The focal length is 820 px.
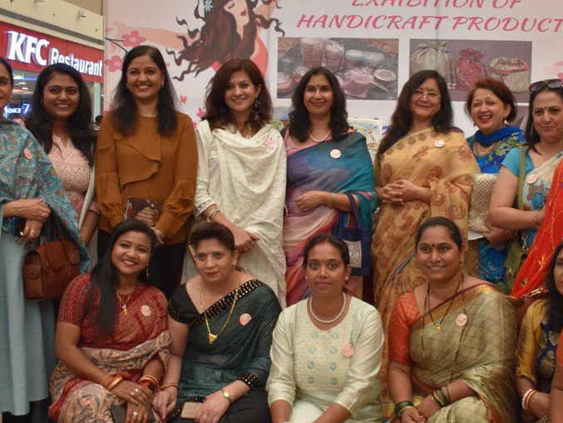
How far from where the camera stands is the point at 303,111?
3426 mm

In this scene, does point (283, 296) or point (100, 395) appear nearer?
point (100, 395)

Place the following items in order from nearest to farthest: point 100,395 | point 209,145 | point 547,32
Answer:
point 100,395, point 209,145, point 547,32

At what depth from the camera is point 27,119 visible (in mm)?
3363

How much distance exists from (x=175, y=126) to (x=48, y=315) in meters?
0.88

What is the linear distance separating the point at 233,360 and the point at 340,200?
0.77 meters

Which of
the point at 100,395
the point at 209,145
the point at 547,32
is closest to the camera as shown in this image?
the point at 100,395

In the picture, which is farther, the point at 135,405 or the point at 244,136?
the point at 244,136

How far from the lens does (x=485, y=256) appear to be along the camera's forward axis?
335 centimetres

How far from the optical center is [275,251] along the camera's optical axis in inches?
130

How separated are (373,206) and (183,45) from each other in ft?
5.48

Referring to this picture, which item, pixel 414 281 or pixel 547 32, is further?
pixel 547 32

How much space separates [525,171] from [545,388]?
90 cm

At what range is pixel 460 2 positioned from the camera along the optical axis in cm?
431

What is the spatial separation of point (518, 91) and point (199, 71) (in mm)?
1728

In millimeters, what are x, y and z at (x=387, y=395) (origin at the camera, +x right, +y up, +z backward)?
(416, -716, -3178)

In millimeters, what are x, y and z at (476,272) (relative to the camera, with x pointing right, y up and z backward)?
(812, -255, -3383)

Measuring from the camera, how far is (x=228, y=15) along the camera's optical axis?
4.36m

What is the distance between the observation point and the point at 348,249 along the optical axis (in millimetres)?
2915

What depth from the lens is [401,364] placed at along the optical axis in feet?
9.21

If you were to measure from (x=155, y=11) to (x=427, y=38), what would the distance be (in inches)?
58.3

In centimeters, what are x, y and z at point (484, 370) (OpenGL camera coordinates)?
(67, -52, -268)

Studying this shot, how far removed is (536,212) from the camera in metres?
3.07
